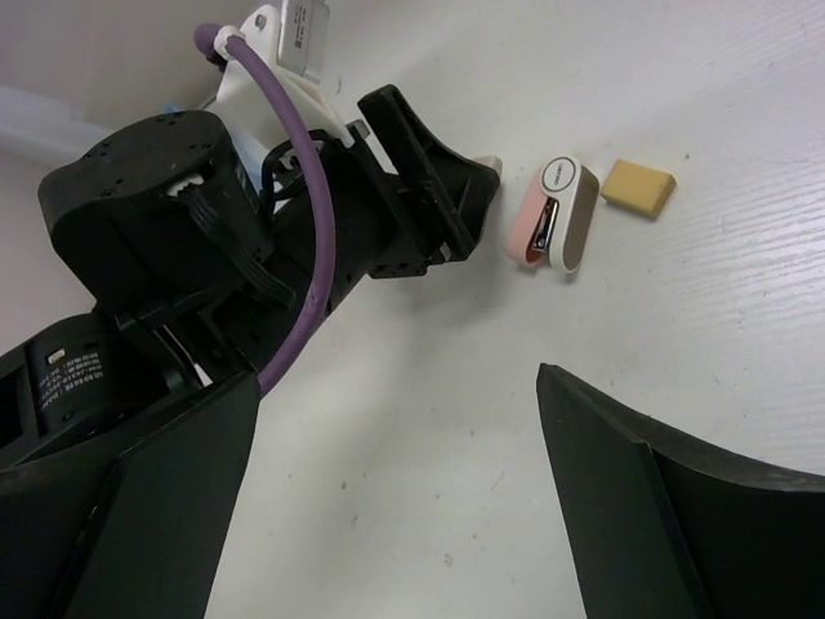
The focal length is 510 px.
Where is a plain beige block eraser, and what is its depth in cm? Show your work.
Pixel: (637, 187)
Opposite edges: (609, 176), (667, 198)
Size in the image = √((667 - 609)² + (198 - 176)²) = 62 px
Physical size ≈ 3.3 cm
Distance = focal length · physical size / size in the image = 510 · 3.3 / 62 = 27.1 cm
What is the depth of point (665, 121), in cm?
28.1
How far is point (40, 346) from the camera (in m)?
0.21
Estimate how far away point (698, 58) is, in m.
0.27
